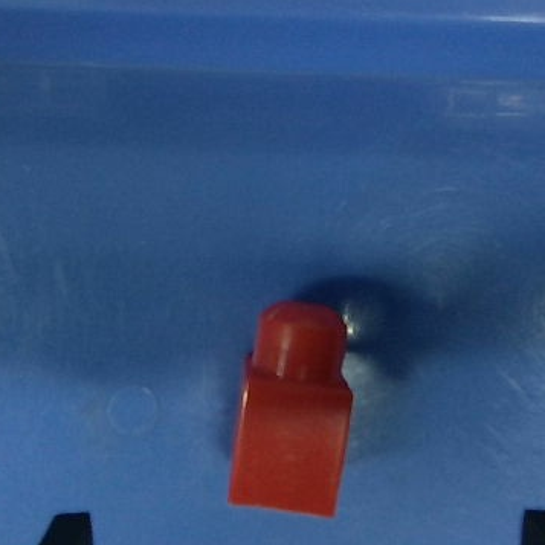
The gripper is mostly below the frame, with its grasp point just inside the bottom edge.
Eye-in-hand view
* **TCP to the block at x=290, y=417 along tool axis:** 3.0 centimeters
